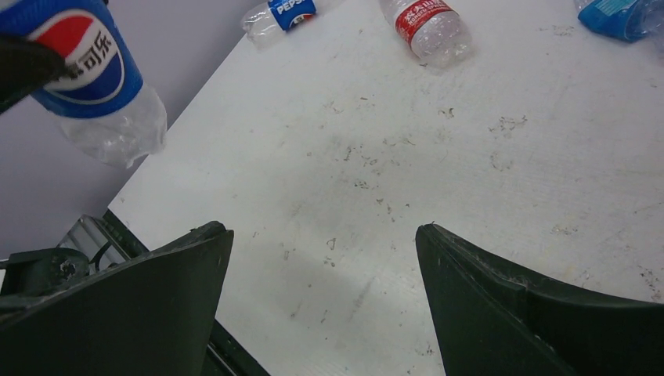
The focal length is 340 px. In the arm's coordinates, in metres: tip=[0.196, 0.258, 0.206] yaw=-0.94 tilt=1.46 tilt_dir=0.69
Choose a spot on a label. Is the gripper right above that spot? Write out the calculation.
Label: at (70, 25)
Spot straight below the gripper: (426, 319)
Error right in the image ≈ -0.087 m
Error up in the image ≈ 0.084 m
Image right, in the arm's axes = (cos(yaw), sin(yaw)) = (cos(-0.94), sin(-0.94)) = (0.590, -0.808)
Image up, in the arm's axes = (-sin(yaw), cos(yaw)) = (0.808, 0.590)
Move = error right × image right + error up × image up = -0.087 × (0.590, -0.808) + 0.084 × (0.808, 0.590) = (0.017, 0.120) m
Target = tip + move = (0.196, 0.258) + (0.017, 0.120) = (0.213, 0.378) m
Distance to move = √(0.017² + 0.120²) = 0.121 m
Lined up (within 0.02 m)? 0.121 ≥ 0.02, so no
